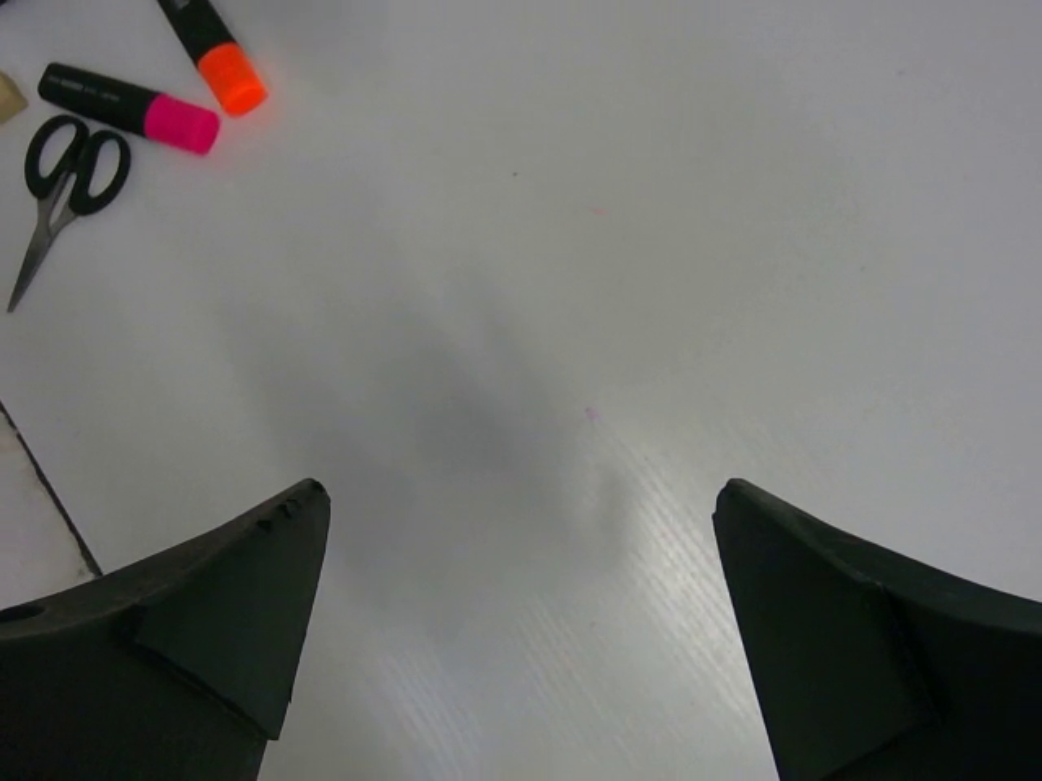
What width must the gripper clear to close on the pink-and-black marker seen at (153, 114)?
2.6 centimetres.
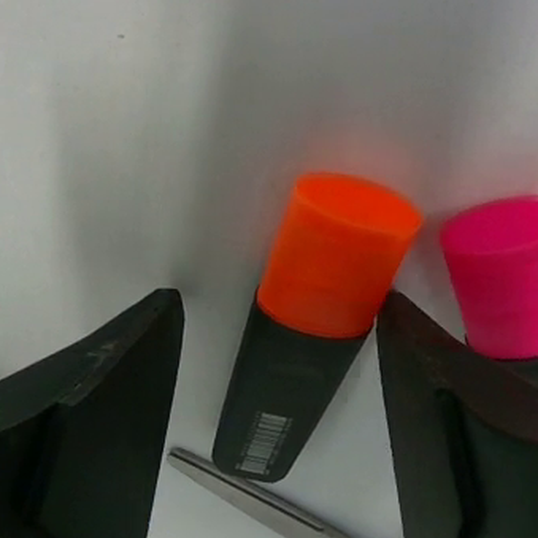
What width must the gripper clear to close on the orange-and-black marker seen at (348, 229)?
2.6 centimetres.
